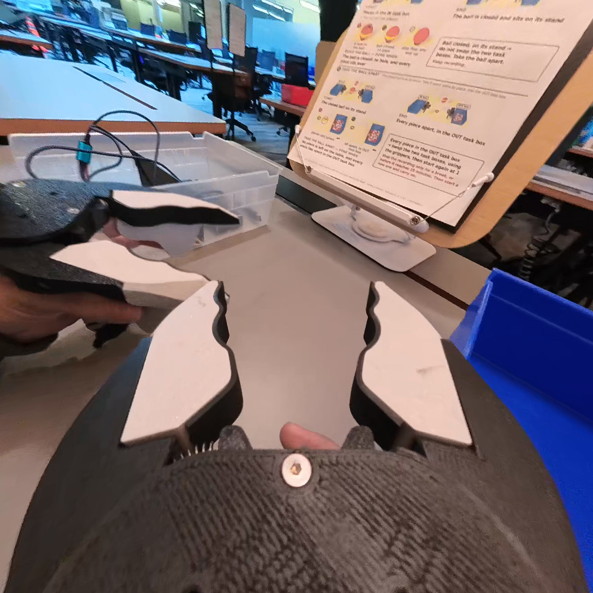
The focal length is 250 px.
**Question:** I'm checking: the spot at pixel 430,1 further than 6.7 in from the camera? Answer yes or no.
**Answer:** Yes

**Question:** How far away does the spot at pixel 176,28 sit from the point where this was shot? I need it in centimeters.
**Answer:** 451.2 cm

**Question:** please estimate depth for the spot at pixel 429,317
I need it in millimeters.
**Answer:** 348 mm

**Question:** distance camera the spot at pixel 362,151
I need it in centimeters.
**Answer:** 36.7 cm

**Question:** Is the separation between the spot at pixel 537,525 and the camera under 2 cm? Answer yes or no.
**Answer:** No

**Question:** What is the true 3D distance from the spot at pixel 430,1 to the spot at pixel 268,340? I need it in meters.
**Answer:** 0.484 m

